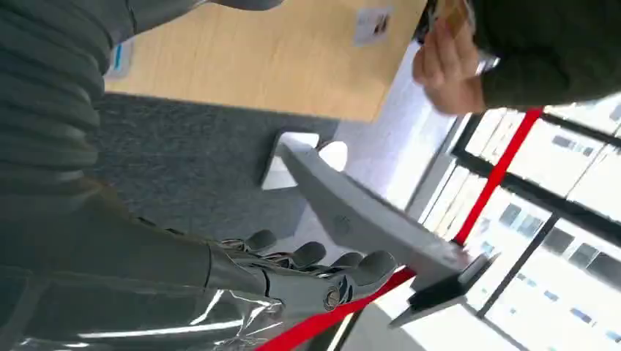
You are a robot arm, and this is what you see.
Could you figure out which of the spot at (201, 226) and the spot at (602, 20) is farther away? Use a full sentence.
In terms of distance to the camera, between the spot at (201, 226) and the spot at (602, 20) the larger belongs to the spot at (201, 226).
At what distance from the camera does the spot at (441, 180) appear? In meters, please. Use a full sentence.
In this image, the depth of the spot at (441, 180) is roughly 2.95 m.
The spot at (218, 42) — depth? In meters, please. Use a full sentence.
The scene depth at the spot at (218, 42) is 0.33 m.
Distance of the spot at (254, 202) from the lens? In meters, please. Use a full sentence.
In camera coordinates, the spot at (254, 202) has a depth of 1.59 m.
